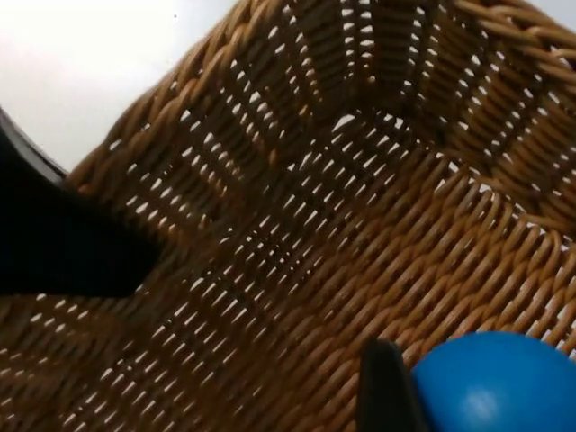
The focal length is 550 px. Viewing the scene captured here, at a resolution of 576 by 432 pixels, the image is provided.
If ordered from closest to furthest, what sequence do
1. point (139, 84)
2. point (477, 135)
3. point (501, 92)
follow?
point (501, 92), point (477, 135), point (139, 84)

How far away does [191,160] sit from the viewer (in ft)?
0.67

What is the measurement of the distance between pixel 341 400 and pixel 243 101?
5.02 inches

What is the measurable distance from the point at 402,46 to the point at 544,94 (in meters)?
0.06

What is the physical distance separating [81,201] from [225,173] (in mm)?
75

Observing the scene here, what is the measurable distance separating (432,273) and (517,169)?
0.06 m

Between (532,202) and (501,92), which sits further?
(532,202)

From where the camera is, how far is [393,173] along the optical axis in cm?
25.1

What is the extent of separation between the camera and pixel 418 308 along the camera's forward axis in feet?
0.77

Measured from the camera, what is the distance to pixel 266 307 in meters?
0.24

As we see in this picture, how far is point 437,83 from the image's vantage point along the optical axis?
22.4cm

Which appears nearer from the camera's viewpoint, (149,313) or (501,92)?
(501,92)

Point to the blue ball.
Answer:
[490,382]

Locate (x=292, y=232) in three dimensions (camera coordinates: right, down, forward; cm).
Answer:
(0.2, 0.0, 24.9)

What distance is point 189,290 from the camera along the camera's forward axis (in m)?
0.24

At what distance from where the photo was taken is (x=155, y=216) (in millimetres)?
205

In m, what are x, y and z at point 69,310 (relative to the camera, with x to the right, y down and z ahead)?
(-0.083, 0.030, 0.212)

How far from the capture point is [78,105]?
37.6 centimetres
